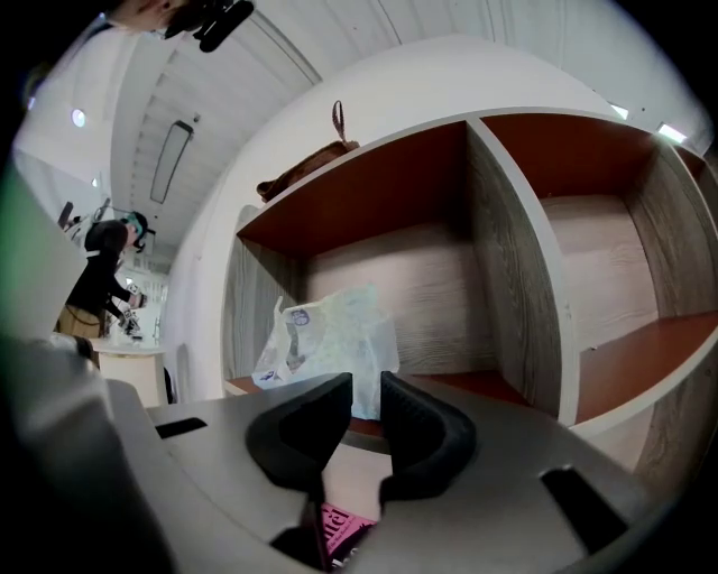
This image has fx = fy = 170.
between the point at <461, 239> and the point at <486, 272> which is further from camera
The point at <461, 239>

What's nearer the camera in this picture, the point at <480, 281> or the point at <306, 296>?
The point at <480, 281>

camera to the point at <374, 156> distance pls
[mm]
About 125 millimetres

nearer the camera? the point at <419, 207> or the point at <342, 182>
The point at <342, 182>

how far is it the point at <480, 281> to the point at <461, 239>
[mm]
About 61 millimetres

